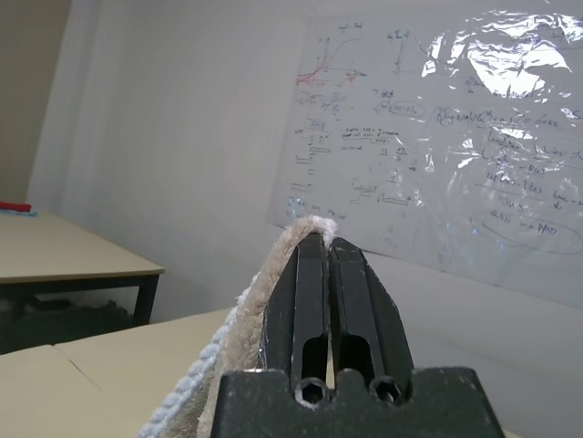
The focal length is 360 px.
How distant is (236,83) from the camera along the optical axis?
174.5 centimetres

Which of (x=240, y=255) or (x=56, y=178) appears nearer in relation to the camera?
(x=240, y=255)

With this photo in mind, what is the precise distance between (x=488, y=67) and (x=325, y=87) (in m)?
0.603

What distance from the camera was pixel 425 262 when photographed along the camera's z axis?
48.72 inches

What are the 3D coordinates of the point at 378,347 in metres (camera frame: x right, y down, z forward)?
(0.019, 0.027, 0.076)

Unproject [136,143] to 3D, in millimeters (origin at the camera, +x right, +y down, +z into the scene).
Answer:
(-878, -445, 2069)

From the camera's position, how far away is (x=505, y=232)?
1130mm

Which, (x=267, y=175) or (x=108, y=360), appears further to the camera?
(x=267, y=175)

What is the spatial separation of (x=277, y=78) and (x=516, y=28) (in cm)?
92.4

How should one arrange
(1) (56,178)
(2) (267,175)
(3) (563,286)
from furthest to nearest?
(1) (56,178), (2) (267,175), (3) (563,286)

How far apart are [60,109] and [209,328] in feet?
6.623

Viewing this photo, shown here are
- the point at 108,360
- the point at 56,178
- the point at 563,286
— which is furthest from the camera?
the point at 56,178

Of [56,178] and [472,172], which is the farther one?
[56,178]

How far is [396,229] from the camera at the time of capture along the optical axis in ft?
4.263

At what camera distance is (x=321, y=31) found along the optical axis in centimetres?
154.2

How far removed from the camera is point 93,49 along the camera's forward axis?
2337 millimetres

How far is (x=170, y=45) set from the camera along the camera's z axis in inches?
78.96

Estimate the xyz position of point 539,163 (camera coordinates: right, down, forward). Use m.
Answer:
(0.781, -0.177, 1.104)

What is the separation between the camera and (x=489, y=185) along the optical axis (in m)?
1.166

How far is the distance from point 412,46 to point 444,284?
880 mm

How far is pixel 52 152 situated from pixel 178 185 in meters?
1.039

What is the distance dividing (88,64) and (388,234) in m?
2.235

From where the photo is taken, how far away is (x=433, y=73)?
129.5 centimetres
